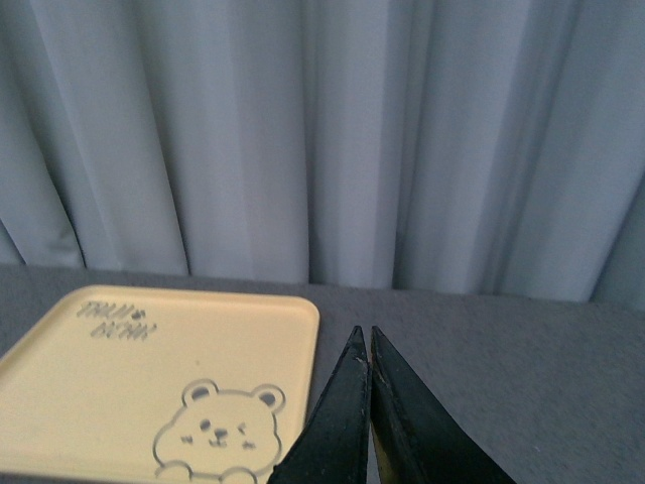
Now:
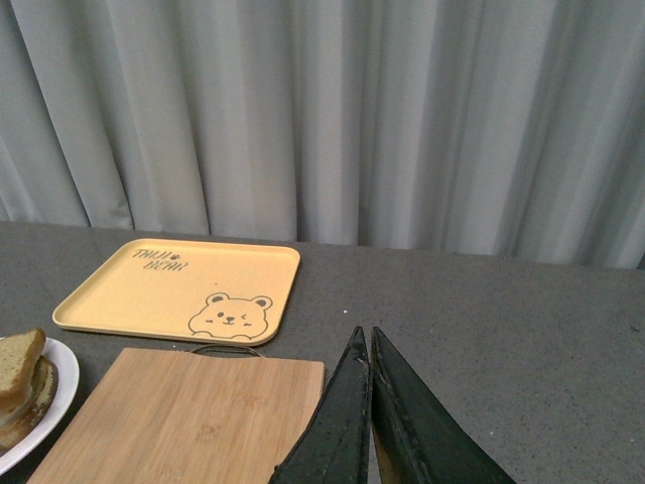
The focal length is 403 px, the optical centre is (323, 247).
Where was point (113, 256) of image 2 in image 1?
[47, 317]
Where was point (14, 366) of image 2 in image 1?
out of view
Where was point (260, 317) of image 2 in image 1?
[268, 428]
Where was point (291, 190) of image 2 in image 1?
[303, 214]
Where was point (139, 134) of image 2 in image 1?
[77, 139]
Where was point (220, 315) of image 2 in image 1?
[204, 426]
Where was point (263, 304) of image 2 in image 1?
[271, 401]
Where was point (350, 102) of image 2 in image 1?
[393, 89]
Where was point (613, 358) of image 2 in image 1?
out of view
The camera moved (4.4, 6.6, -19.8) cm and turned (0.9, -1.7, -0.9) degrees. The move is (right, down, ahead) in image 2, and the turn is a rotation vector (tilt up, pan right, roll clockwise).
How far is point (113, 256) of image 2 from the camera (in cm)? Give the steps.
In image 1: (47, 317)
Lens distortion: small
With the camera's turn undone = (47, 317) rotated by (-0.9, 1.7, 0.9) degrees = (62, 318)
Parallax in y = 318 − 256 = 62 px
Pixels from centre = 318 − 247 = 71 px
Depth = (focal length × move down − pixels from centre × move ahead) / parallax = (403 × 6.6 − 71 × (-19.8)) / 62 = (2659.8 − (-1405.8)) / 62 = 4065.6 / 62 = 65.6 cm
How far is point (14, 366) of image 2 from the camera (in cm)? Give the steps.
In image 1: out of view, so can't triangulate
Depth by eye ≈ 37.9 cm
